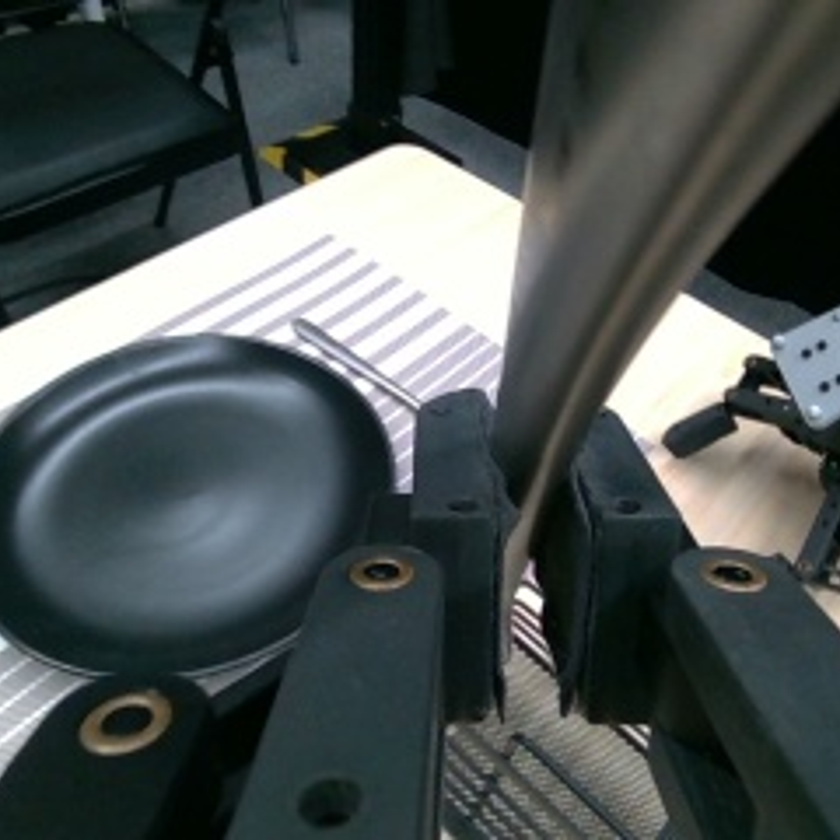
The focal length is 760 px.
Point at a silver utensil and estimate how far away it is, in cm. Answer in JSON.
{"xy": [306, 327], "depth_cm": 49.2}
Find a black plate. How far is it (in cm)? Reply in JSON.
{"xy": [173, 484], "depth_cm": 39.8}
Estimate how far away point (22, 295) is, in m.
1.36
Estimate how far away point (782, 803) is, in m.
0.05
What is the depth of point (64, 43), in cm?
114.3
